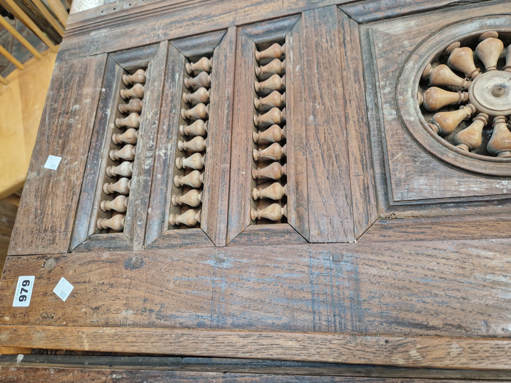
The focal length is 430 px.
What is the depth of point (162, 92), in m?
0.57
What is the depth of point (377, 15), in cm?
51.7
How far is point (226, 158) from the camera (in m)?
0.50
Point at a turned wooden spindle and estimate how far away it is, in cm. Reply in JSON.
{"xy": [444, 77], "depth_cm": 46.8}
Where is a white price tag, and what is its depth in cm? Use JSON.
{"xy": [23, 291], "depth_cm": 51.7}
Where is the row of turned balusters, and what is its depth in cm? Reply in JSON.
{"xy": [271, 132], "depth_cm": 50.5}
